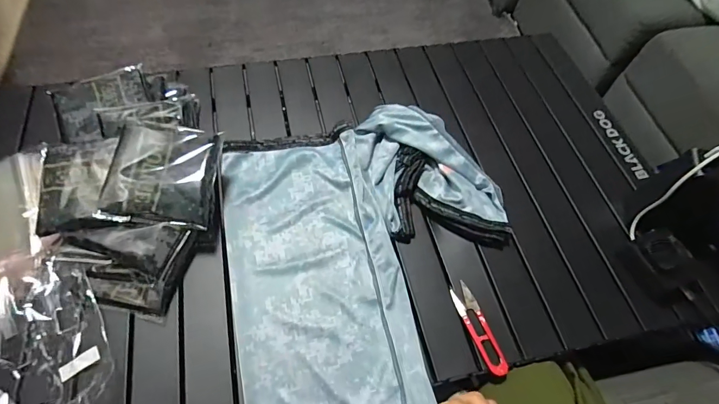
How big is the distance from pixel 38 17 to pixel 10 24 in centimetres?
13.1

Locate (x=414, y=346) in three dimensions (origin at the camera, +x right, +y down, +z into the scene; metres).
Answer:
(0.064, 0.170, 0.448)

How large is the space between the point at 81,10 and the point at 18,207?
1.280 metres

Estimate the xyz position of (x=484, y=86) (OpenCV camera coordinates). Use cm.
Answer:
(23.7, -21.8, 73.5)

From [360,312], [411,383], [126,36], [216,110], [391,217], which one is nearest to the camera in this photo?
[411,383]

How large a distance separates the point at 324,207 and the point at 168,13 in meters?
1.305

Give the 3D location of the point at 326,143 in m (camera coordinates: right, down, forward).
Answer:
(-0.054, -0.095, 0.620)

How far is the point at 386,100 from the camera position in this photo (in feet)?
2.299

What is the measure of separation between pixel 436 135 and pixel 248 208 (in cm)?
30.6

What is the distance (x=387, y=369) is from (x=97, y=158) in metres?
0.463

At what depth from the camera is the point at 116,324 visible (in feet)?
1.484

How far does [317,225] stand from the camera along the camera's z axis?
553 millimetres

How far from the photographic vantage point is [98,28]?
1358 mm

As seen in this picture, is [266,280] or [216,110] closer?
[266,280]

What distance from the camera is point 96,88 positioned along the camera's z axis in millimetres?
560

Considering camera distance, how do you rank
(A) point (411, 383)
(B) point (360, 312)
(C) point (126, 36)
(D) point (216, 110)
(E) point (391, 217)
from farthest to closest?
(C) point (126, 36) → (D) point (216, 110) → (E) point (391, 217) → (B) point (360, 312) → (A) point (411, 383)

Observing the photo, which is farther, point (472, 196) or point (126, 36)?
point (126, 36)

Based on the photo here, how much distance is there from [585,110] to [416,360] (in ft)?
1.884

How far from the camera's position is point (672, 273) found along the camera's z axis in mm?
532

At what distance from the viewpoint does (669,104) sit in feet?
3.076

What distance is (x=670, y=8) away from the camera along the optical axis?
41.34 inches

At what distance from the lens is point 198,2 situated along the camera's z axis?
4.809 ft

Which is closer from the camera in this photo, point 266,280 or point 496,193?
point 266,280
